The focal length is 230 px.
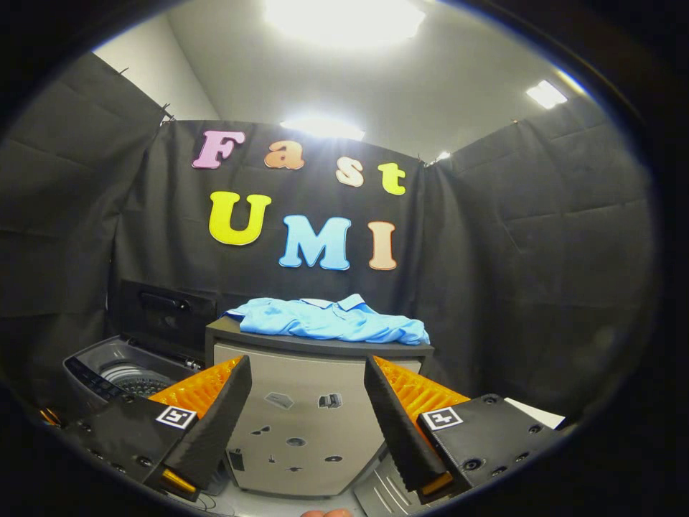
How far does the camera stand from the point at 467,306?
0.94 metres

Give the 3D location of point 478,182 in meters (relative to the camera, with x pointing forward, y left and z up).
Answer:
(0.970, -0.697, 0.442)

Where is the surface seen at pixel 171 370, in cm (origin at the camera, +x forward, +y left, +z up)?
(41.1, 45.0, -34.9)

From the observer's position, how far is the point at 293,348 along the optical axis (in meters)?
0.31

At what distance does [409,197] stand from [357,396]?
127.4 centimetres

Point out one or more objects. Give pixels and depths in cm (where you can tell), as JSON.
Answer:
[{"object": "washing machine", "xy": [125, 373]}, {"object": "tabletop", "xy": [320, 345], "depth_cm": 31.4}]

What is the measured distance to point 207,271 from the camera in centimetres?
97.3

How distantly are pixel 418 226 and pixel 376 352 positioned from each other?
3.664ft

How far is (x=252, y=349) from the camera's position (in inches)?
11.70

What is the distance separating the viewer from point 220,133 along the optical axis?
39.38 inches

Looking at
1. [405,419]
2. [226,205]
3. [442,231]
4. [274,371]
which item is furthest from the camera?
[442,231]

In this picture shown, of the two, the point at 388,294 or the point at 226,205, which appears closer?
the point at 226,205

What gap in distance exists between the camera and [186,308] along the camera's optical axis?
1.532 ft

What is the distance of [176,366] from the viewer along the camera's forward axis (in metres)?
0.42

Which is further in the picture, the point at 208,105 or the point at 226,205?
the point at 208,105

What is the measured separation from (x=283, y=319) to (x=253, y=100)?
254.0cm

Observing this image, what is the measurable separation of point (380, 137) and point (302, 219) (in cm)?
201.7

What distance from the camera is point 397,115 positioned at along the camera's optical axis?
1.97 metres
